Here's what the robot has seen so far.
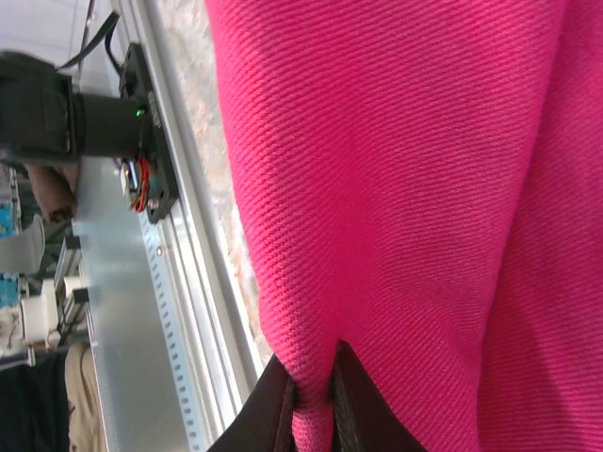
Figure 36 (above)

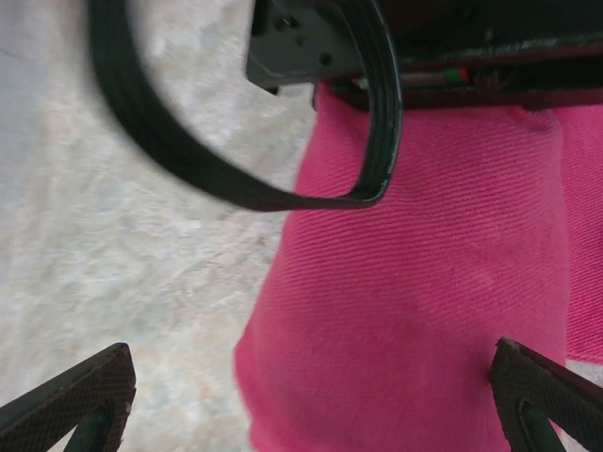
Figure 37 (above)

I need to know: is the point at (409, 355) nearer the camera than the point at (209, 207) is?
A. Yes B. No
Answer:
A
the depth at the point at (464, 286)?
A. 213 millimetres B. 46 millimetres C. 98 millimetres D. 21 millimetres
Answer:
C
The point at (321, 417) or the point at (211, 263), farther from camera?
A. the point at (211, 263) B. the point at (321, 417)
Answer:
A
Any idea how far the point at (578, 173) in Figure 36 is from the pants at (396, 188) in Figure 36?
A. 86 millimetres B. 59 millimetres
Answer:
B
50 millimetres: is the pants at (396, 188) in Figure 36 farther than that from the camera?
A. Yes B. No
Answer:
A
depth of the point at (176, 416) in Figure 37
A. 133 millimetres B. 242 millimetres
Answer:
B
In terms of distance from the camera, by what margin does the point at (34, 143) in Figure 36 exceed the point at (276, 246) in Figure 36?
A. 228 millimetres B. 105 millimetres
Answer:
A
